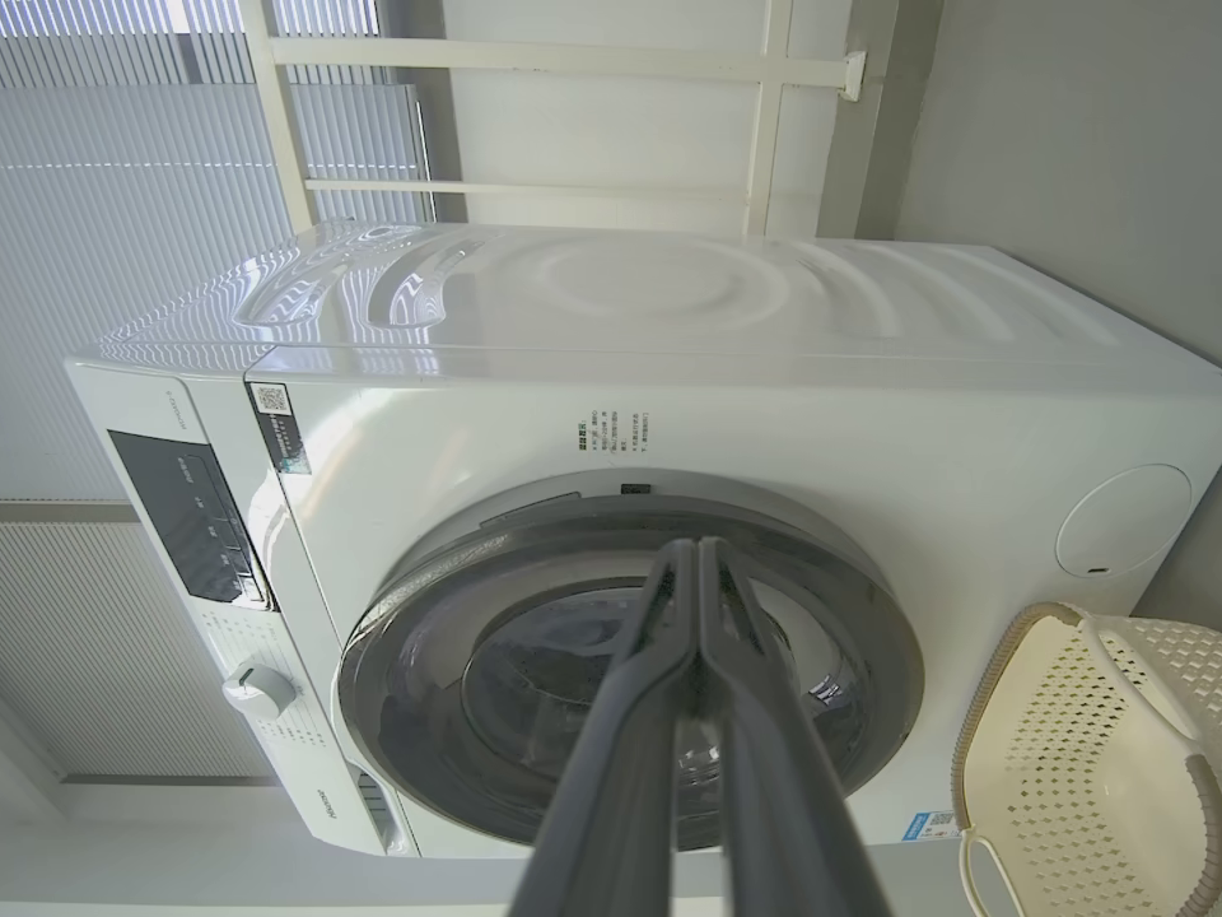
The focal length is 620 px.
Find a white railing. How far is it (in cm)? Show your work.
Location: (765, 68)
Edges: (265, 117), (779, 117)
Apparent span = 779 - 265 = 514 px
Physical span ≈ 75.6 cm
Depth = focal length × physical span / apparent span = 620 × 75.6 / 514 = 91.2 cm
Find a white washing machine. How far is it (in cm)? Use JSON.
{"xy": [432, 418], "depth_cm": 37.2}
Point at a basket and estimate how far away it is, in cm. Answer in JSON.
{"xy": [1162, 791], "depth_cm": 51.2}
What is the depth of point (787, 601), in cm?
43.1
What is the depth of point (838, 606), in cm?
40.6
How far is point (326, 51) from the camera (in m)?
0.84
